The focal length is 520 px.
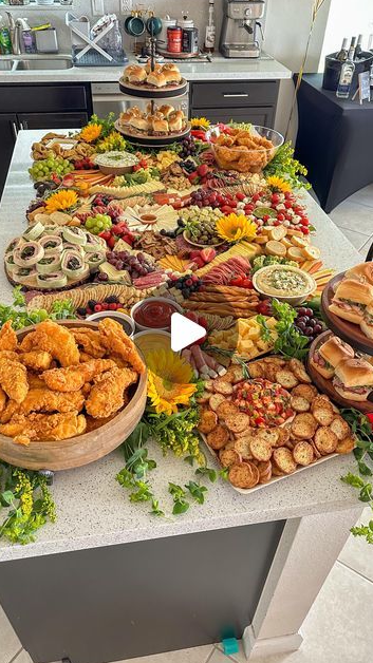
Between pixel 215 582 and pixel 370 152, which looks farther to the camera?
pixel 370 152

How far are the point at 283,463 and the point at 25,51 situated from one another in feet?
13.7

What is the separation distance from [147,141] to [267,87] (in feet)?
6.18

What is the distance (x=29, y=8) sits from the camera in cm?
405

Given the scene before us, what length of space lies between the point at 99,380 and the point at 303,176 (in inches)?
148

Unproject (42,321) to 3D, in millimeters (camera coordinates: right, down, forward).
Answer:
(-346, -24, 1255)

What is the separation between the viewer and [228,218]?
6.74 ft

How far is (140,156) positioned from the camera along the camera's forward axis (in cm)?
265

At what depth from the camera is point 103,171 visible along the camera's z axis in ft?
8.23

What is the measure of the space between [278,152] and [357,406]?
1767 millimetres

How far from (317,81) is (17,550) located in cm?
433

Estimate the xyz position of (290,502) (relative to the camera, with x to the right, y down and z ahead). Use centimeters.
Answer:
(22, 37, 112)

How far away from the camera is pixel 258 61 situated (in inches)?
166

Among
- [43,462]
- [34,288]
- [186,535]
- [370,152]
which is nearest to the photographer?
[43,462]

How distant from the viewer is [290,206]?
7.52 ft

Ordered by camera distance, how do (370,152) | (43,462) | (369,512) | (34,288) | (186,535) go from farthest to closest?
(370,152) → (369,512) → (34,288) → (186,535) → (43,462)

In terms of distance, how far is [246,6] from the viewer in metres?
4.01

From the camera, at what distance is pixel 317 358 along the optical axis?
4.38ft

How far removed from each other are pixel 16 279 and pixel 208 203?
0.93m

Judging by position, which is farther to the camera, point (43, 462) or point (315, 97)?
point (315, 97)

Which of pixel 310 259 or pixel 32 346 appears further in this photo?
pixel 310 259

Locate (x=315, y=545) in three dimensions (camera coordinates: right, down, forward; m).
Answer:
(0.33, 0.56, 1.35)

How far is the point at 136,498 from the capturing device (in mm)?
1094
